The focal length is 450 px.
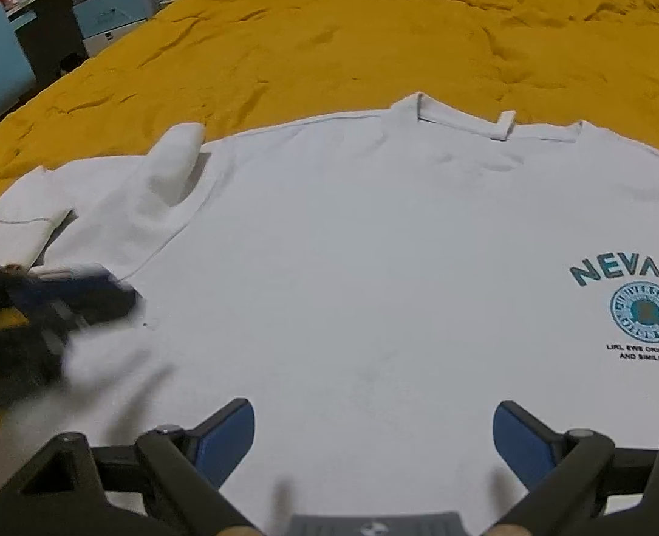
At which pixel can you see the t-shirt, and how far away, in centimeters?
[381, 266], 28.7 centimeters

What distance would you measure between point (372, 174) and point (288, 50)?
37.6 centimetres

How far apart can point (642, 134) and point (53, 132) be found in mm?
756

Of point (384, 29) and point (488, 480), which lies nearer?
point (488, 480)

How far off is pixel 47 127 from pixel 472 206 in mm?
644

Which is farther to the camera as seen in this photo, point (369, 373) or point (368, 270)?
point (368, 270)

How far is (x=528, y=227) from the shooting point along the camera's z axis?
292 millimetres

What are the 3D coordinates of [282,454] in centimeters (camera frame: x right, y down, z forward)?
(-2.5, 9.0, 20.6)

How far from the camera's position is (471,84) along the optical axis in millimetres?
463

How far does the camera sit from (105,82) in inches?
26.42

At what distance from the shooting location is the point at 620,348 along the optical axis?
0.21 m

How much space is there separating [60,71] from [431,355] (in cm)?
253.6

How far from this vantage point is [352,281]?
0.28 metres

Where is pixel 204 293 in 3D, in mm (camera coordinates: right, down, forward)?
(-83, 16, 292)

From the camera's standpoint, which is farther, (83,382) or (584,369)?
(83,382)

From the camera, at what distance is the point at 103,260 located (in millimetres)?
322

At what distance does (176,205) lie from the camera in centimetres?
37.0

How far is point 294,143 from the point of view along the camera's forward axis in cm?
40.7
